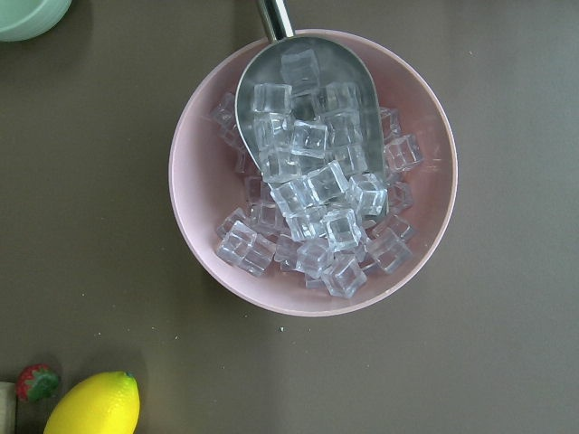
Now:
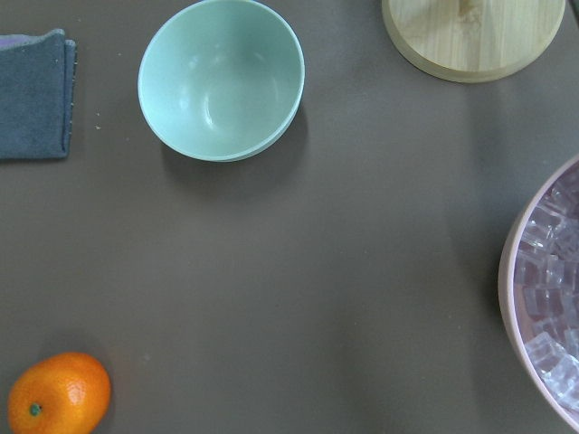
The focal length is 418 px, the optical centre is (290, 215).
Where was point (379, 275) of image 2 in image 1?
[138, 160]
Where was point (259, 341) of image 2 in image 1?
[29, 209]
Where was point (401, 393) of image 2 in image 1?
[143, 260]
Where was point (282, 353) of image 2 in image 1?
[48, 221]
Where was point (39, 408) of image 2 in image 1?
out of view
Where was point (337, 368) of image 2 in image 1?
[93, 236]
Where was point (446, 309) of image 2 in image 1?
hidden
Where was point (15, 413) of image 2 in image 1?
out of view
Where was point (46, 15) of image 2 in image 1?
out of view
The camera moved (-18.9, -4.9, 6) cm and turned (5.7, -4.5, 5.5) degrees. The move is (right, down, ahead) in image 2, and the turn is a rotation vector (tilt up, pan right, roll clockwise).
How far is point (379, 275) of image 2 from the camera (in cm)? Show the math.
Match in image 1: (138, 160)
Lens distortion: small
With the camera's turn undone = (138, 160) rotated by (-5.7, 4.5, -5.5) degrees = (173, 215)
Disparity in x = 173 - 379 = -206 px
Pixels from centre = 173 - 290 = -117 px
Depth = (focal length · move right - pixels from centre · move ahead) / disparity = (418 · (-18.9) - (-117) · 6) / (-206) = (-7900.2 - (-702)) / (-206) = -7198.2 / (-206) = 34.9 cm
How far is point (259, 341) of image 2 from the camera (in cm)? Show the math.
Match in image 1: (29, 209)
Lens distortion: small
With the camera's turn undone = (29, 209) rotated by (-5.7, 4.5, -5.5) degrees = (74, 273)
Disparity in x = 74 - 259 = -185 px
Pixels from centre = 74 - 290 = -216 px
Depth = (focal length · move right - pixels from centre · move ahead) / disparity = (418 · (-18.9) - (-216) · 6) / (-185) = (-7900.2 - (-1296)) / (-185) = -6604.2 / (-185) = 35.7 cm
